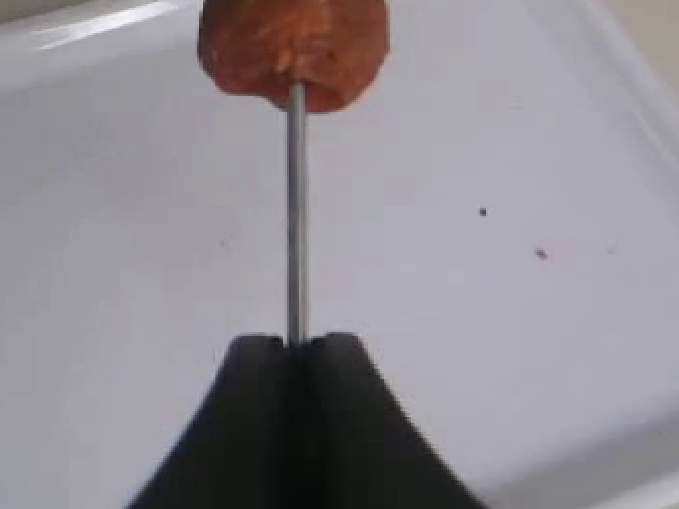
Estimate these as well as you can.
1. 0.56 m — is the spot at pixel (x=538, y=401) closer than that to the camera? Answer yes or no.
yes
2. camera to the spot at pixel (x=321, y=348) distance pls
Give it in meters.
Maybe 0.113 m.
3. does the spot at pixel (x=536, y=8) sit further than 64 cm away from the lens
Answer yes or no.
no
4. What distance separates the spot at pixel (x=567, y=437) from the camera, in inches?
Roughly 10.0 in from the viewpoint.
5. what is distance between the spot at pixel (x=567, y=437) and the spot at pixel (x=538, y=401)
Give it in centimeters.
Roughly 1.1 cm.
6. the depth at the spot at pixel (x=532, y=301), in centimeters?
The depth is 27.0 cm.
